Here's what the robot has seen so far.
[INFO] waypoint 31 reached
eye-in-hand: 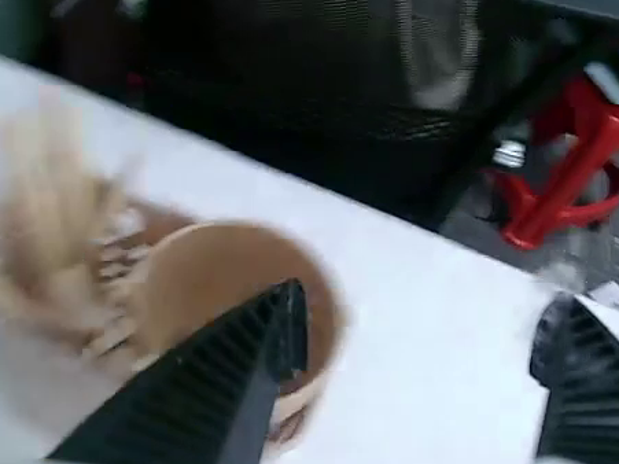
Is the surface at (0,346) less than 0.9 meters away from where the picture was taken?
yes
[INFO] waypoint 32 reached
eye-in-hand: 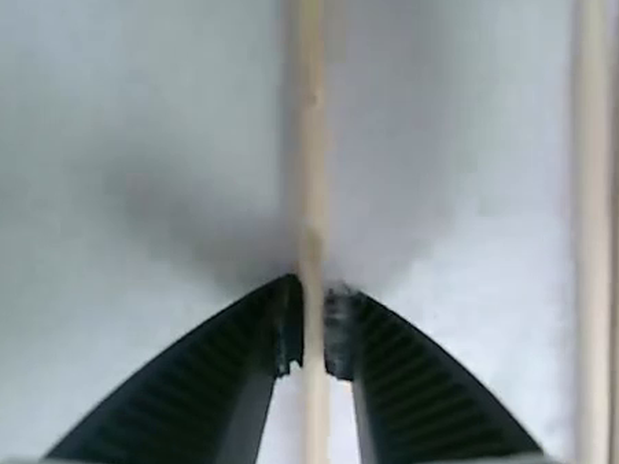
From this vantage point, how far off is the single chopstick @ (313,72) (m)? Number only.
0.123
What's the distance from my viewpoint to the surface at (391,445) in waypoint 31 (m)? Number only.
0.391
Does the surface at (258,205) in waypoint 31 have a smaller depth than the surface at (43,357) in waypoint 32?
no
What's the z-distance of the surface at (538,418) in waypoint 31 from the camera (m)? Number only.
0.421
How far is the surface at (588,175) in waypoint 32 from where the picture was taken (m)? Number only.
0.129
